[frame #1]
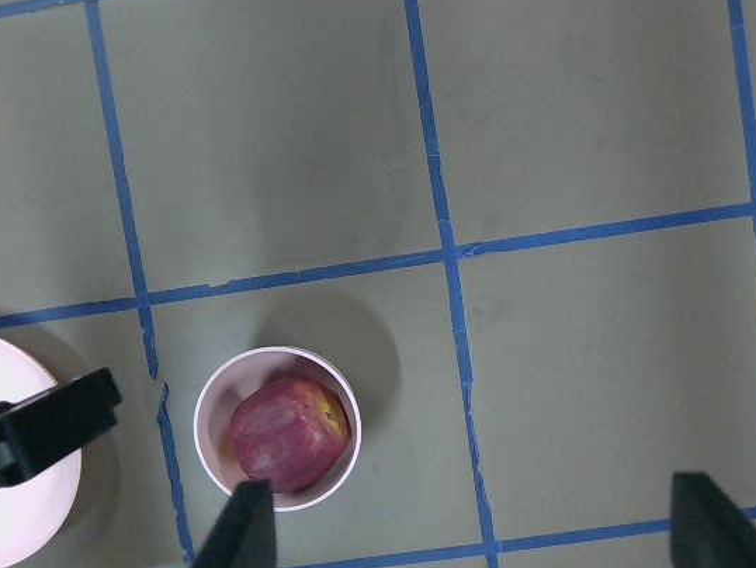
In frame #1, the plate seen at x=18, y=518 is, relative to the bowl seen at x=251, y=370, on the left.
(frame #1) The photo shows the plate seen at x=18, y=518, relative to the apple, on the left.
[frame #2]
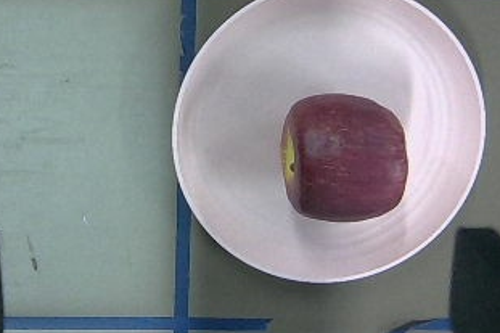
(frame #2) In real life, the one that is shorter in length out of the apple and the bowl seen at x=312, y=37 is the apple.
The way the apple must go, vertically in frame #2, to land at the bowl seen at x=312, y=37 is up.
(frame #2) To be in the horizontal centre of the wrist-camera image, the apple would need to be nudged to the left.
